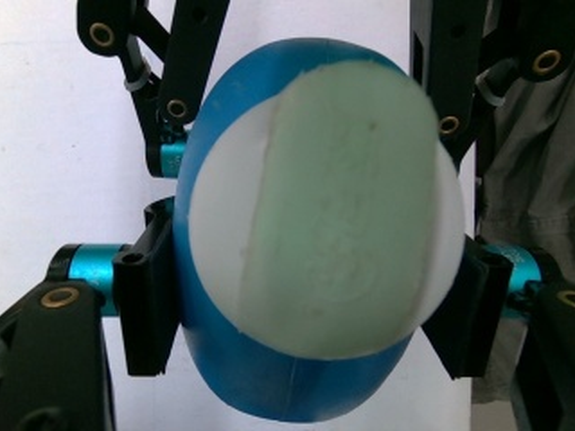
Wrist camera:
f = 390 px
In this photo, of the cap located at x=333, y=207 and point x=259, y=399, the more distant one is point x=259, y=399.
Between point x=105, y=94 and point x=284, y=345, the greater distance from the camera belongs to point x=105, y=94.
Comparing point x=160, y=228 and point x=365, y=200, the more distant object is point x=160, y=228.
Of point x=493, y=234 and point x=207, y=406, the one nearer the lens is point x=207, y=406.
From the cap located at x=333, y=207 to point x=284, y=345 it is 2.5cm.
